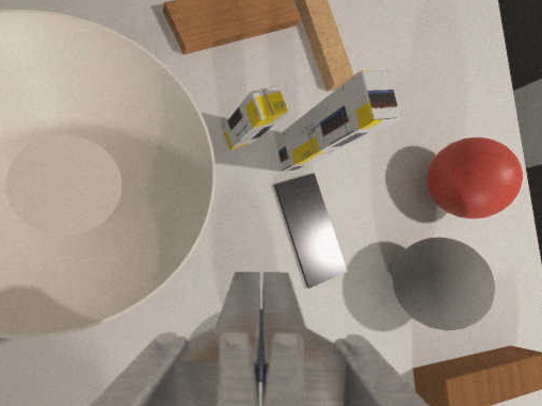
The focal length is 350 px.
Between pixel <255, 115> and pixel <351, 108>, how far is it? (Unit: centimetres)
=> Roughly 5.3 centimetres
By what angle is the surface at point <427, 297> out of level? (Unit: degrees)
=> Roughly 65 deg
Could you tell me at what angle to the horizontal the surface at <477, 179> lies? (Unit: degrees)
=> Roughly 50 deg
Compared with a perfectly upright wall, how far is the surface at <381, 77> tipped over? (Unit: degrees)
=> Roughly 89 deg
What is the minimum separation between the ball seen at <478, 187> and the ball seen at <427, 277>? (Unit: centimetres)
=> Roughly 2.7 centimetres
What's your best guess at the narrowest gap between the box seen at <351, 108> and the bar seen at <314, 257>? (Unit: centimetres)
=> Roughly 0.5 centimetres
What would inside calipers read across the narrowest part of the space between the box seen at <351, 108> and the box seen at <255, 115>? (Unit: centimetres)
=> Roughly 1.9 centimetres
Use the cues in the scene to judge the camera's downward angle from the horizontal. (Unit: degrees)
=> Roughly 65 deg
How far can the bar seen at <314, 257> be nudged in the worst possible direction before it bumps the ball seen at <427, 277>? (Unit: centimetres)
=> Roughly 3.5 centimetres
